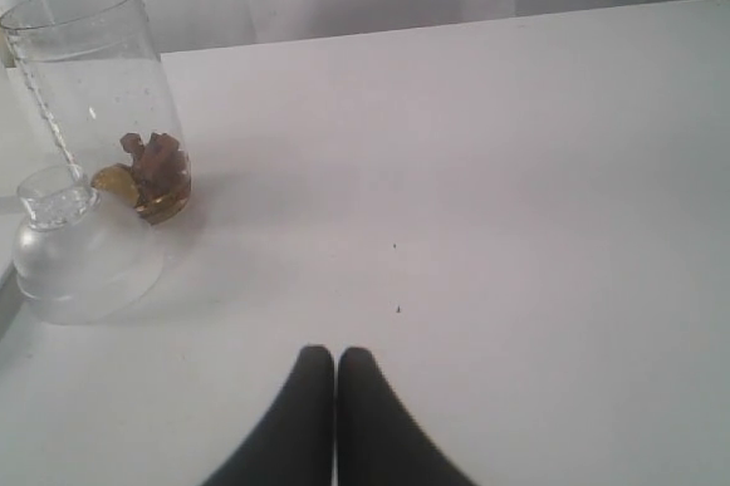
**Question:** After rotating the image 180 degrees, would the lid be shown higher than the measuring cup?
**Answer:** Yes

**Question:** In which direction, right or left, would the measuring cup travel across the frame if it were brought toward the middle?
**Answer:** Right

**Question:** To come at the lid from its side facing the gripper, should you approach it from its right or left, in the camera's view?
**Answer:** Right

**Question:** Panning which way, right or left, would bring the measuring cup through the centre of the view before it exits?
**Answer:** Left

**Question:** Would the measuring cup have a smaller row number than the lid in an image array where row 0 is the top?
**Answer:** Yes

